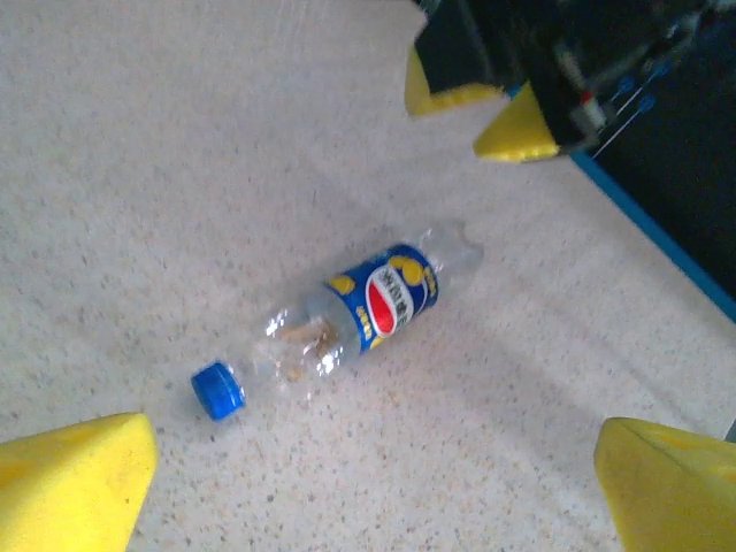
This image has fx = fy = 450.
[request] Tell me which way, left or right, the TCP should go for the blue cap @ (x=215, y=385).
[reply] left
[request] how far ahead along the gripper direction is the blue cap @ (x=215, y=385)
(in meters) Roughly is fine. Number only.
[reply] 0.12
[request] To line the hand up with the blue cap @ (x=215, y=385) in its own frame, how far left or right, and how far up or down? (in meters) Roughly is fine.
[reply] left 0.09 / down 0.09
